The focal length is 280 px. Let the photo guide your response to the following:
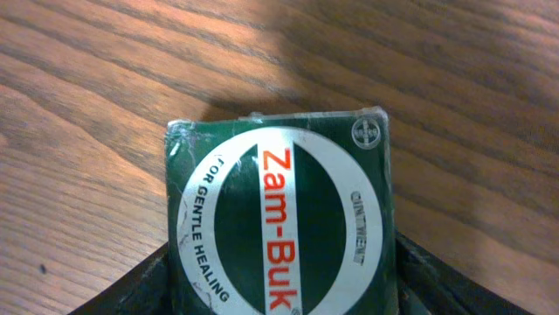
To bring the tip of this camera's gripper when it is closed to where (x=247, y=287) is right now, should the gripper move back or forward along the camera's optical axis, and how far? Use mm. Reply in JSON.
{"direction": "back", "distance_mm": 21}

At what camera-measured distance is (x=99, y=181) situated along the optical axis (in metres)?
0.109

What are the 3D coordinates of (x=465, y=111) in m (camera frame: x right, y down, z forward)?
(0.068, -0.016, 0.102)

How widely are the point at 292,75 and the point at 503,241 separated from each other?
0.095m

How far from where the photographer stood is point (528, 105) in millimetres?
100

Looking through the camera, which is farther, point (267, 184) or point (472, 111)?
point (472, 111)

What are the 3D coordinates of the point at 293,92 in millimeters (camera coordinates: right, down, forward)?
(6, -24, 106)

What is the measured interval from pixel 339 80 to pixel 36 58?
12.2 cm

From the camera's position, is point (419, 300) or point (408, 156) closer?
point (419, 300)

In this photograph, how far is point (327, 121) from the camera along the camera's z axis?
0.254 feet

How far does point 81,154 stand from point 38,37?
0.171 ft

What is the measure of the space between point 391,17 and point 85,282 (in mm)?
153

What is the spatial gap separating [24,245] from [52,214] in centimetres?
1.6

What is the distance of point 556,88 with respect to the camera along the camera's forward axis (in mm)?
100

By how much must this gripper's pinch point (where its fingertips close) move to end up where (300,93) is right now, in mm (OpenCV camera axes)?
(9, -58, 11)

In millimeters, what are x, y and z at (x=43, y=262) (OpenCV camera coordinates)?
(-91, 41, 109)

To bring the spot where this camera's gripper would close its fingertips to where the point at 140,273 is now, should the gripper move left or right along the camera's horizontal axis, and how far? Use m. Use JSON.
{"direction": "left", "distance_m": 0.033}

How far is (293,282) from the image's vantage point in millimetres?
74

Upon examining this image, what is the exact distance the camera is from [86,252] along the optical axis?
108mm

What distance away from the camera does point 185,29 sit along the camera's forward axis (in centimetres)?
11.0

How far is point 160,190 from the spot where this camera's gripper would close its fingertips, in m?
0.051

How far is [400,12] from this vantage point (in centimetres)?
10.5

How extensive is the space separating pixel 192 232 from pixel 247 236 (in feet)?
0.049

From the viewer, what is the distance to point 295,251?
0.075m

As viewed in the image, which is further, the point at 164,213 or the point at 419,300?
the point at 164,213
